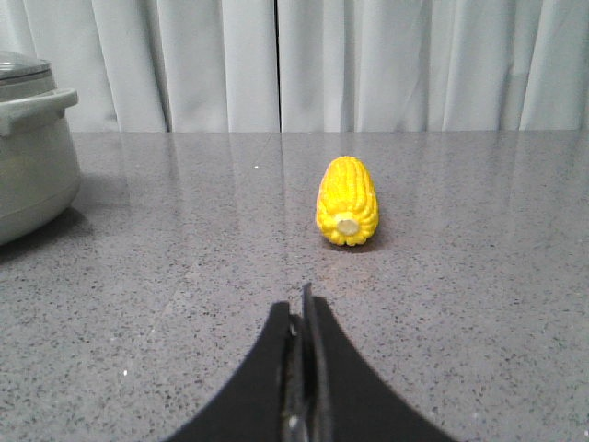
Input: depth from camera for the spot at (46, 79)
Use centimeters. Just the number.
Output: 40
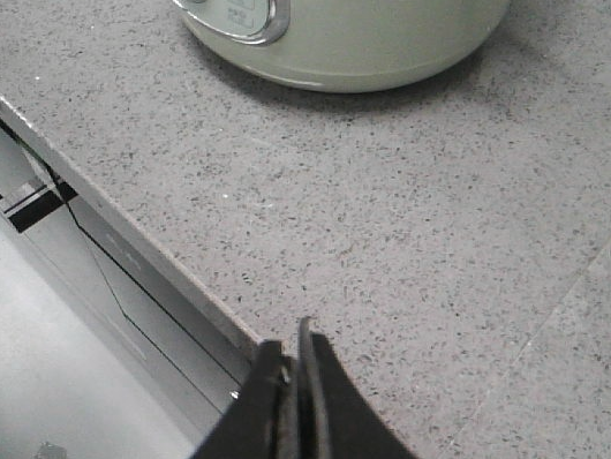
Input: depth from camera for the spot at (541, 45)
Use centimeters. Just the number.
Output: 43
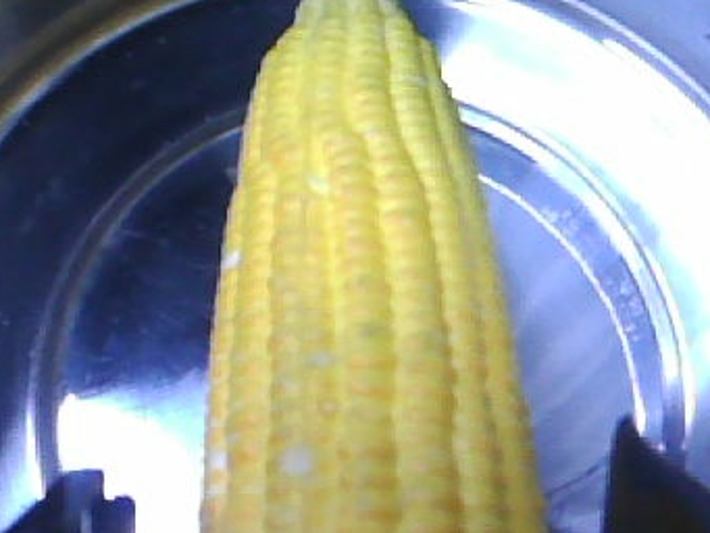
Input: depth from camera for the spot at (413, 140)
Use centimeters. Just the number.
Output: 14
